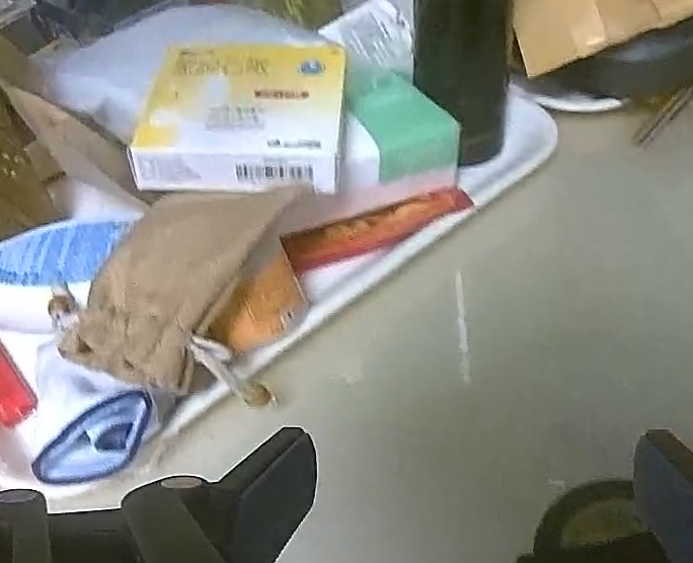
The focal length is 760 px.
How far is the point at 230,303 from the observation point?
1.190 ft

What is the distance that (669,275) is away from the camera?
41.5 centimetres

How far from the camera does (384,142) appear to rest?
0.431 m

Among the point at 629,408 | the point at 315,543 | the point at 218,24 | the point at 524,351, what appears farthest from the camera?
the point at 218,24

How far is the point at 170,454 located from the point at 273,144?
164 mm

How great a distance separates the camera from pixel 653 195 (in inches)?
18.50

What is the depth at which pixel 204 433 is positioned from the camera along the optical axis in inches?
14.64

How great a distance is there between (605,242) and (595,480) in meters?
0.170

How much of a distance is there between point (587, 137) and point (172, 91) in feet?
0.973

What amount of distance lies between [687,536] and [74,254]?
0.369m

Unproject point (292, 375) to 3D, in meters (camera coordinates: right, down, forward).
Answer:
(-0.029, 0.049, 0.394)

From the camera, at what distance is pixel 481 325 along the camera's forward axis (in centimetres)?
40.5

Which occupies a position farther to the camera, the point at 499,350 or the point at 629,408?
the point at 499,350

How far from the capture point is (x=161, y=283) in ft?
1.117

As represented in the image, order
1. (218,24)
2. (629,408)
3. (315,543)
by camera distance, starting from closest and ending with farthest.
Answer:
(315,543)
(629,408)
(218,24)

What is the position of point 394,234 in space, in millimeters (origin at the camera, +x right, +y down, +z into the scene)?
(28, -27, 439)

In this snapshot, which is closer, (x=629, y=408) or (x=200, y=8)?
(x=629, y=408)

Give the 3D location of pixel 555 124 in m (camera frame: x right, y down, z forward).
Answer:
(0.154, -0.118, 0.538)

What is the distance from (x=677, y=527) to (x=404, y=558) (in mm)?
220

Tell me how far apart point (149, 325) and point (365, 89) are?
0.220 m

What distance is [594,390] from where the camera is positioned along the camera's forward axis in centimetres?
36.4

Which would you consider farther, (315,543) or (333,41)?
(333,41)

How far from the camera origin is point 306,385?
0.389 meters
